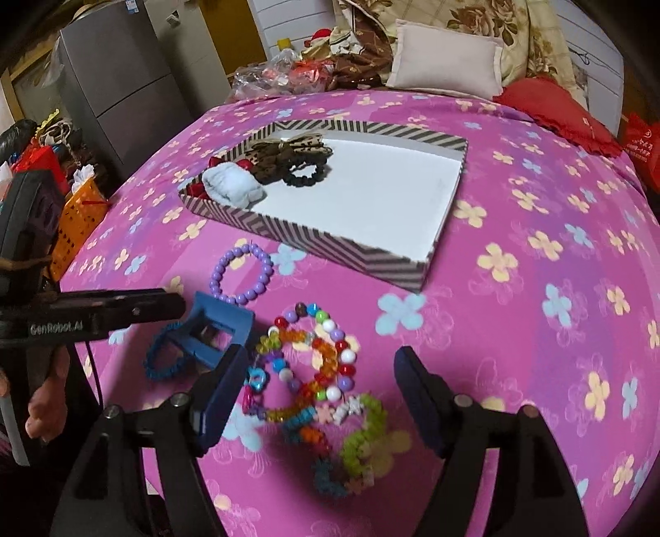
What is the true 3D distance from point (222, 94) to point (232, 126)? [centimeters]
That's roughly 110.9 centimeters.
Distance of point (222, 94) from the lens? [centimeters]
About 123.8 centimeters.
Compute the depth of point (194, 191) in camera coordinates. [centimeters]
I'd estimate 30.6 centimeters.
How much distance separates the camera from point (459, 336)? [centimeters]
It's about 15.4 centimeters away.
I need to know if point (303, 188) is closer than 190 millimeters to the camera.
No
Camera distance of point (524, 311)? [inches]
5.8 inches.
